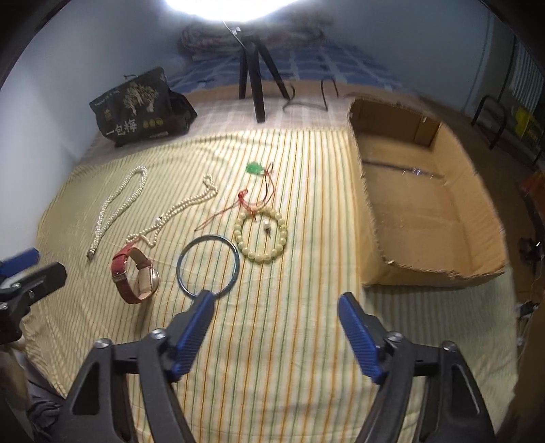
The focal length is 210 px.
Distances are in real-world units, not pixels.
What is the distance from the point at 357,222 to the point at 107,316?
31.8 cm

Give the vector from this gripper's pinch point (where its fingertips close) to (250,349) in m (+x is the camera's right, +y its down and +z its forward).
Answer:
(-0.022, 0.063, 0.037)

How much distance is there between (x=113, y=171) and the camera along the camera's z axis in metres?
0.308

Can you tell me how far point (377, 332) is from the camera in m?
0.074

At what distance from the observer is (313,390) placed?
0.144 metres

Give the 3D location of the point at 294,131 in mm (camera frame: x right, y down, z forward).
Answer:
(32, -169, 304)

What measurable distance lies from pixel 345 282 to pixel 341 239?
0.149 feet

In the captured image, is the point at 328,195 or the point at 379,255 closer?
the point at 379,255

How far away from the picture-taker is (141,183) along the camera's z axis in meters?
0.276

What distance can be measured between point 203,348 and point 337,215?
19.3 centimetres

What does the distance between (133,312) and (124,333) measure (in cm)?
2.9

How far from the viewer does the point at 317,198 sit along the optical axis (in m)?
0.235

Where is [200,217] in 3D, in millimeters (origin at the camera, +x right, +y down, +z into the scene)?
(-88, -23, 238)

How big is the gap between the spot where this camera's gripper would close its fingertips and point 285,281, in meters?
0.065

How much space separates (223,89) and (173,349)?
57.4 cm

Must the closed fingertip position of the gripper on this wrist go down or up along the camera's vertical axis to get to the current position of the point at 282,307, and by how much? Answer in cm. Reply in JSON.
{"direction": "down", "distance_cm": 2.7}

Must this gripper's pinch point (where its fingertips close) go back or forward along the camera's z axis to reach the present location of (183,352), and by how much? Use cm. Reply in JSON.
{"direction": "back", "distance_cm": 6.4}

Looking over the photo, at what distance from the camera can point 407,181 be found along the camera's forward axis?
0.235 m

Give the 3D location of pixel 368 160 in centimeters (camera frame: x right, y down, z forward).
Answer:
(12.8, -10.5, 25.3)

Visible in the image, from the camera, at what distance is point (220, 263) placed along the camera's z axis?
20.7 centimetres

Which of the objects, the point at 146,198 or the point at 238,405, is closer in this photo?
the point at 238,405

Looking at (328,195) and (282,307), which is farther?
(328,195)

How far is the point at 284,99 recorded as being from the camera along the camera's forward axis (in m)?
0.373

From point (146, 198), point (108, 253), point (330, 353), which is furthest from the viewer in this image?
point (146, 198)

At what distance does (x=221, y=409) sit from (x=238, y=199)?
22.5 cm

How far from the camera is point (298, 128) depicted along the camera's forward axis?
30.8cm

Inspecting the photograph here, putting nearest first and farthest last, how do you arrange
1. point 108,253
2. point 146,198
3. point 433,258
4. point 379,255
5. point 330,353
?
point 379,255 → point 330,353 → point 433,258 → point 108,253 → point 146,198
